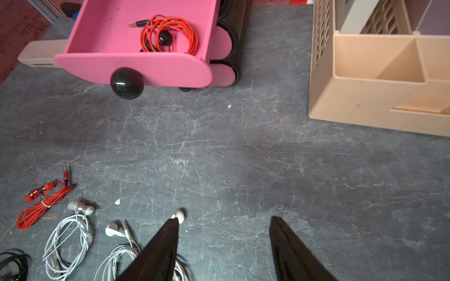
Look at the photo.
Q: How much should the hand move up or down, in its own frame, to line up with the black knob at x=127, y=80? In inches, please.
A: up 2.6
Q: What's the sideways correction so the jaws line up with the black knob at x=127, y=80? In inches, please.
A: left 3.7
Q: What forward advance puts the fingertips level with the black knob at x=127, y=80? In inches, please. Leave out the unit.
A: 3.9
